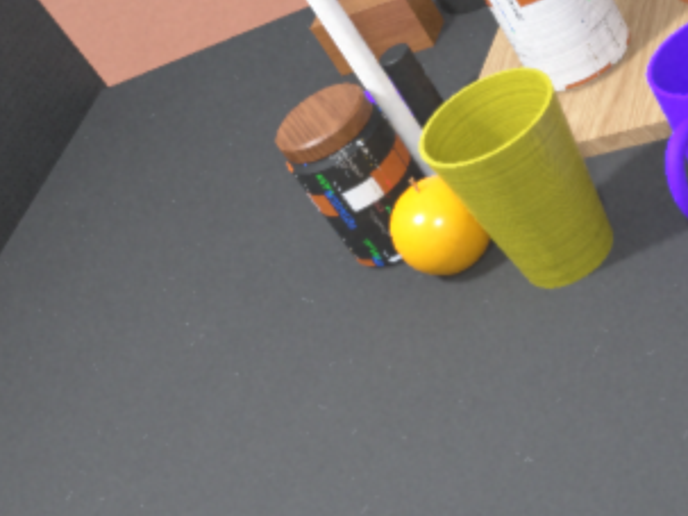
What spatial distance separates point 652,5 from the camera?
3.109 feet

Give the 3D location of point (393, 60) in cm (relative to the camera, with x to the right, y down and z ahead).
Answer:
(3.7, -14.6, 96.9)

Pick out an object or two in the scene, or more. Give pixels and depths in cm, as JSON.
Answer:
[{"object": "cup", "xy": [523, 176], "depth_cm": 73.0}]

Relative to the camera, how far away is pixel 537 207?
2.447 ft

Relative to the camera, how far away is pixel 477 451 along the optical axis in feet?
2.384

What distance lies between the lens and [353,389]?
2.725 ft

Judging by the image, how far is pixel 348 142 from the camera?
2.798 feet

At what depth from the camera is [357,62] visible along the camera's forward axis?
871 mm

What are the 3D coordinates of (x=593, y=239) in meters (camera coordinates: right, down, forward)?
(0.149, -0.010, 0.775)

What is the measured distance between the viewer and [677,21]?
91.2 cm

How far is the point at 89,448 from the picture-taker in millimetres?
948
